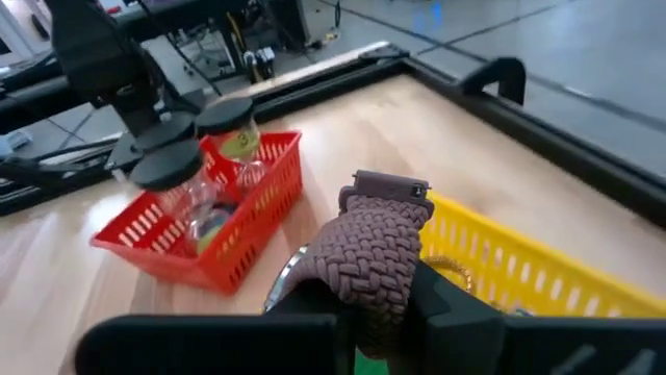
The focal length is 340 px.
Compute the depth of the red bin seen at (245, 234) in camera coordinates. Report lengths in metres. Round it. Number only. 0.25
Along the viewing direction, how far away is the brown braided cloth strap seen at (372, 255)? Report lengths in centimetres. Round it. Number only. 7
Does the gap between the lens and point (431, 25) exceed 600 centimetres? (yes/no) no
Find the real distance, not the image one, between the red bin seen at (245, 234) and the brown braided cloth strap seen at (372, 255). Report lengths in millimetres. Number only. 193
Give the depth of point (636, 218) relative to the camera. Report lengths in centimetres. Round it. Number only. 22
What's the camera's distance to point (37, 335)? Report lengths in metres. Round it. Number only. 0.27
